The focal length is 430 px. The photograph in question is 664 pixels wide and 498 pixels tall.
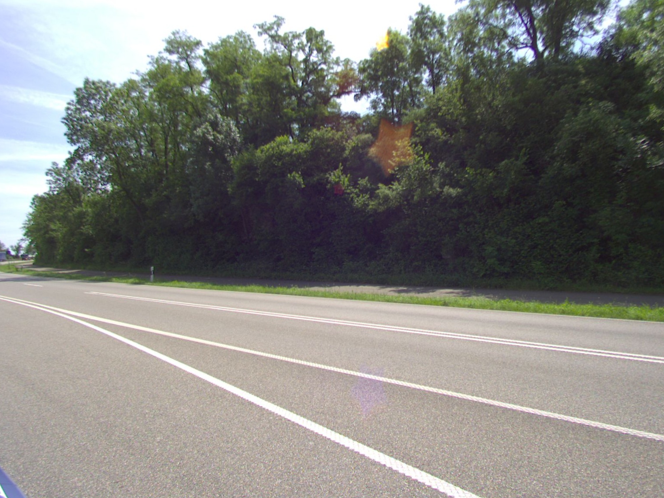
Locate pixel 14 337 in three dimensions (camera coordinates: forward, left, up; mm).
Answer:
(8365, 6152, -1672)

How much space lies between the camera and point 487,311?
11117 mm

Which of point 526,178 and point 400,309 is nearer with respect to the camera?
point 400,309

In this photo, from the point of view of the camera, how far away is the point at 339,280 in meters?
24.3

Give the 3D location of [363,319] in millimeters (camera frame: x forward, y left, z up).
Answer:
(9998, -724, -1575)

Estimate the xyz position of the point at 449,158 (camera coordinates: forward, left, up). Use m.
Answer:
(23.28, -6.31, 4.71)

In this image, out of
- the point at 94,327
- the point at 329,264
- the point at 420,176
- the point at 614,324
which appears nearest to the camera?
the point at 614,324

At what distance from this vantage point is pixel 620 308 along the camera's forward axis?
1124 cm

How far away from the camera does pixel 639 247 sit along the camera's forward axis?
16.0m

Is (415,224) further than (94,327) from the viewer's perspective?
Yes

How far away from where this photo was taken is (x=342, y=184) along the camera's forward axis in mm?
25728

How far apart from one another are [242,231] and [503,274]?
22.3 metres

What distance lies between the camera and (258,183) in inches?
1108

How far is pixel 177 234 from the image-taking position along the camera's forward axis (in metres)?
39.3

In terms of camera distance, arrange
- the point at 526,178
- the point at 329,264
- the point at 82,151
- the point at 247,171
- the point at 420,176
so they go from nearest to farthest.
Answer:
the point at 526,178 < the point at 420,176 < the point at 329,264 < the point at 247,171 < the point at 82,151

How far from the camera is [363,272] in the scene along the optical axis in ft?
78.6

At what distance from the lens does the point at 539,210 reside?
1902 cm

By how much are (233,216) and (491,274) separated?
2054 centimetres

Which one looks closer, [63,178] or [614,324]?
[614,324]

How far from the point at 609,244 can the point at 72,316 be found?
19.0m

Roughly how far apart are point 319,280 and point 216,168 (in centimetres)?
1162

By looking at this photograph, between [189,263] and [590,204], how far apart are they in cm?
2955

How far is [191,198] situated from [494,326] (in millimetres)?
32515
